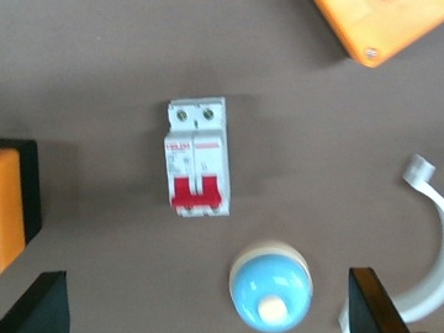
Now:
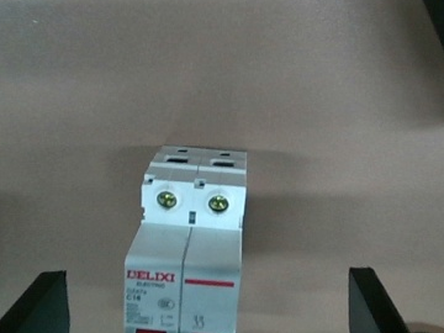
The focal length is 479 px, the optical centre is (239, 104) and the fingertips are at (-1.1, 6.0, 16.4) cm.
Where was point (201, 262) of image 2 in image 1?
[202, 137]
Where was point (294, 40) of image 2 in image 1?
[240, 31]
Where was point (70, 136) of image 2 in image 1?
[124, 100]
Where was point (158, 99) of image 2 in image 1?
[171, 73]
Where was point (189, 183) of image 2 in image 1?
[192, 105]
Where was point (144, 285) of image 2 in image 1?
[176, 153]
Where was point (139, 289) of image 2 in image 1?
[173, 155]
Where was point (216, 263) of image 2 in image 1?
[209, 136]
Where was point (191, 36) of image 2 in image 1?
[185, 35]
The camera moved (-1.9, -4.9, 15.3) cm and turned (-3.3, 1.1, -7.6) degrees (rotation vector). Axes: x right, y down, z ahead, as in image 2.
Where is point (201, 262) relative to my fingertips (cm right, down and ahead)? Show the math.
In image 1: (202, 137)
Lens distortion: small
Corrected for the turn = (202, 137) rotated by (3.3, -1.1, 7.6) degrees = (191, 104)
Parallax in y = 104 − 262 = -158 px
Pixels from centre = 104 − 104 = 0 px
Depth = (focal length × move down − pixels from centre × move ahead) ÷ parallax = (479 × (-4.9) − 0 × 15.3) ÷ (-158) = (-2347.1 − 0) ÷ (-158) = -2347.1 ÷ (-158) = 14.9 cm
Right of the camera = (x − centre x) × depth ÷ focal length = (201 − 239) × 14.9 ÷ 479 = -1.2 cm
Down from the camera = (y − centre y) × depth ÷ focal length = (262 − 104) × 14.9 ÷ 479 = 4.9 cm
From the fingertips = (right, down, depth) − fingertips = (-1.2, 4.9, 14.9) − (-1.1, 6.0, 16.4) = (-0.1, -1.1, -1.5) cm
Between the fingers? maybe
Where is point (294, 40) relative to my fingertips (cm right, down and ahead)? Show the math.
In image 1: (240, 31)
Lens distortion: small
Corrected for the turn = (240, 31) rotated by (3.3, -1.1, 7.6) degrees = (242, 3)
Parallax in x = 242 − 294 = -52 px
Pixels from centre = 242 − 239 = 3 px
Depth = (focal length × move right − pixels from centre × move ahead) ÷ parallax = (479 × (-1.9) − 3 × 15.3) ÷ (-52) = (-910.1 − 45.9) ÷ (-52) = -956 ÷ (-52) = 18.4 cm
Right of the camera = (x − centre x) × depth ÷ focal length = (294 − 239) × 18.4 ÷ 479 = 2.1 cm
Down from the camera = (y − centre y) × depth ÷ focal length = (40 − 104) × 18.4 ÷ 479 = -2.5 cm
From the fingertips = (right, down, depth) − fingertips = (2.1, -2.5, 18.4) − (-1.1, 6.0, 16.4) = (3.2, -8.5, 2.0) cm
Between the fingers? no
